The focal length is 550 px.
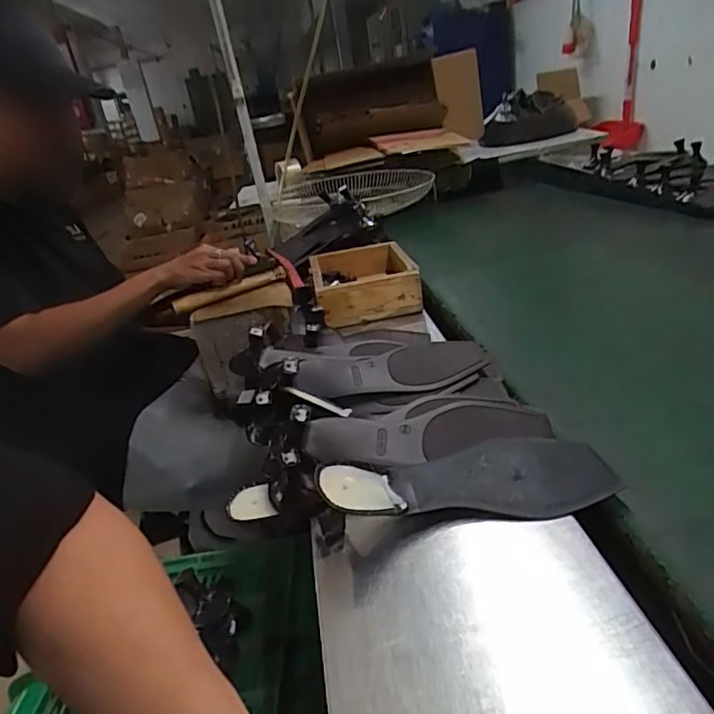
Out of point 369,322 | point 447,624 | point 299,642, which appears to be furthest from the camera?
point 369,322

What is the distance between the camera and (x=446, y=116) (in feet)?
5.892

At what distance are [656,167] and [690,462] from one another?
99.4cm

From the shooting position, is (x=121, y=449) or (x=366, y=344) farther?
(x=121, y=449)

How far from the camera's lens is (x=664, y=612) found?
0.352 meters

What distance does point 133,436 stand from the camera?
2.717 ft

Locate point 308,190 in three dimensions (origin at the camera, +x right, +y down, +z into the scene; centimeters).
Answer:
(-15.3, -52.5, 173.2)

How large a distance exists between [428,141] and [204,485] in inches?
56.19

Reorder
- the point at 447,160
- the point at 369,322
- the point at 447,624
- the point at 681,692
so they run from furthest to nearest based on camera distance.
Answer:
the point at 447,160 → the point at 369,322 → the point at 447,624 → the point at 681,692

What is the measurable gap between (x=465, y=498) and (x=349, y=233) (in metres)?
0.761

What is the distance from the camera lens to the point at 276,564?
0.717 meters

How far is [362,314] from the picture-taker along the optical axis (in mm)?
794

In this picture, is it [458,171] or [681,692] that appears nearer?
[681,692]

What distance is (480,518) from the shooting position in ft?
1.369

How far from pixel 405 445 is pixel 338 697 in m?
0.201

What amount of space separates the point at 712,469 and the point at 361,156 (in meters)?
1.468

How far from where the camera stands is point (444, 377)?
0.569m

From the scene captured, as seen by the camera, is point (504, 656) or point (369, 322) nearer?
point (504, 656)

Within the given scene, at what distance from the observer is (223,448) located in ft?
2.683

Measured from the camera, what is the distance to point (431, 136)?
72.12 inches

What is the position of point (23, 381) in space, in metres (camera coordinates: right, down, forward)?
(-0.484, 0.036, 0.798)

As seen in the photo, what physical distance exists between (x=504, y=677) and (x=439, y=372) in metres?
0.310

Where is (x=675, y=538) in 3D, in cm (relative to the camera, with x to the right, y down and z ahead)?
(23.3, 13.3, 40.1)
